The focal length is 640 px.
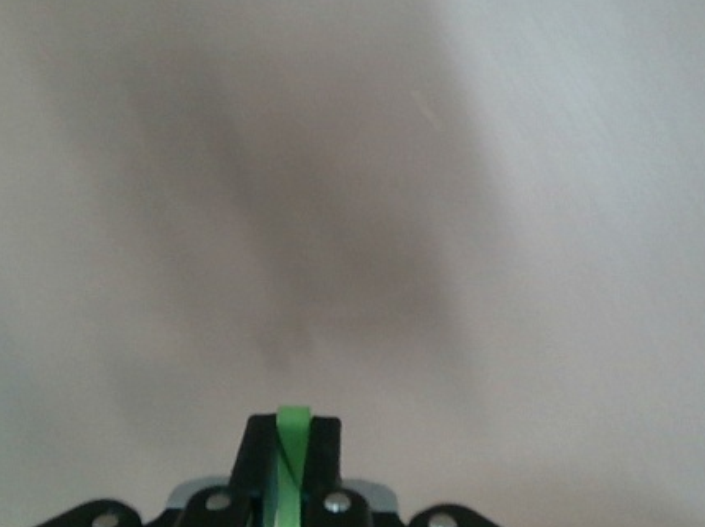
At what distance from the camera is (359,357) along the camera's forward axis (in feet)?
0.724

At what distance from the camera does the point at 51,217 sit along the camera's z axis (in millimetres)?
217

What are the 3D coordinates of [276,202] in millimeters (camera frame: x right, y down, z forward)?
(-25, -20, 207)

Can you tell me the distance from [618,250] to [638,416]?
58 millimetres

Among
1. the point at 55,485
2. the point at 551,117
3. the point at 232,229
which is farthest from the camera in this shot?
the point at 55,485

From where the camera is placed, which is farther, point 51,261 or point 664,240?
point 51,261

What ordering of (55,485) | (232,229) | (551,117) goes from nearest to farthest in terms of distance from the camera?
(551,117) < (232,229) < (55,485)

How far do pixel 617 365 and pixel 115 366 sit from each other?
0.174 meters

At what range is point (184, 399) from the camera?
0.233 meters

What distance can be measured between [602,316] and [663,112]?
0.217 ft

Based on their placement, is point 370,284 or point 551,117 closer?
point 551,117

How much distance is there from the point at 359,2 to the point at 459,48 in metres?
0.033

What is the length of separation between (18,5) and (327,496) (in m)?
0.180

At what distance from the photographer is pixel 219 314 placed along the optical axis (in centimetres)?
22.2

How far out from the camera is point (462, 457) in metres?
0.228

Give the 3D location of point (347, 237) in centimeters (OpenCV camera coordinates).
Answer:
(-0.2, -0.9, 20.8)

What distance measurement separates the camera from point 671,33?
180 mm

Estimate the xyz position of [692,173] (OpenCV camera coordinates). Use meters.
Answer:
(0.102, -0.027, 0.191)

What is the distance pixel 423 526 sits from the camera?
0.113m

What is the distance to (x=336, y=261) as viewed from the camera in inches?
8.32

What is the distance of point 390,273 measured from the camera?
211 mm

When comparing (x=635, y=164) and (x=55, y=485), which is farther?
(x=55, y=485)

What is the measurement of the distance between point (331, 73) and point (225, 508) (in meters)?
0.129
